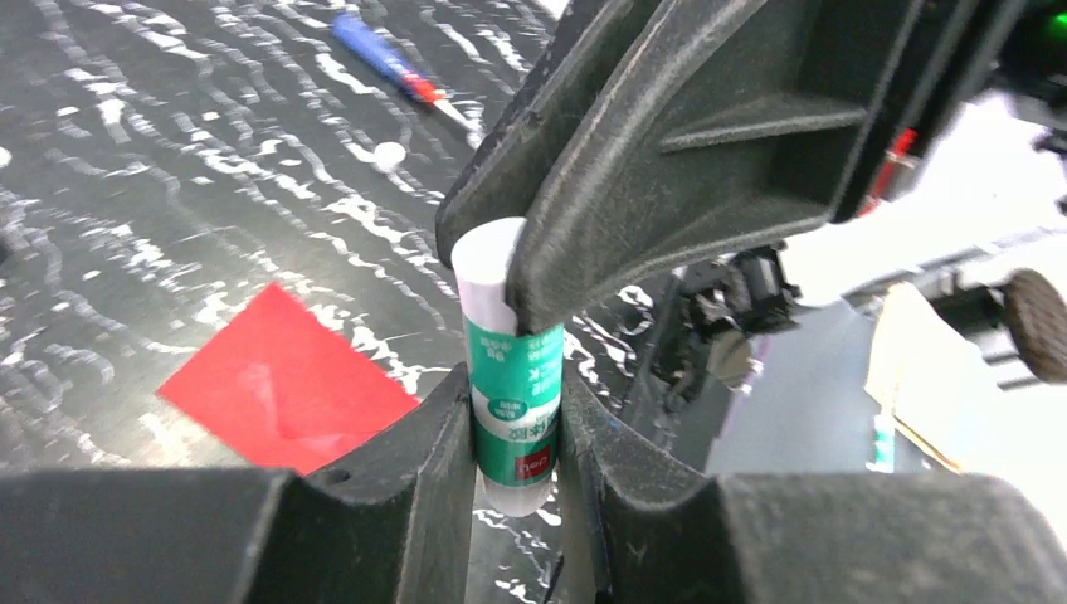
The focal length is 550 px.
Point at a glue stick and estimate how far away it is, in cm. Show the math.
Pixel: (512, 364)
Endpoints: (469, 372), (562, 361)
Span in the image = sqrt((562 - 469)^2 + (372 - 361)^2) = 94 px
True span ≈ 1.8 cm
Distance from the camera = focal length * true span / span in the image = 550 * 1.8 / 94 = 10.5 cm
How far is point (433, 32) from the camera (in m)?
0.58
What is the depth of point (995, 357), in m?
1.64
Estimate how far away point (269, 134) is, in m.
0.45
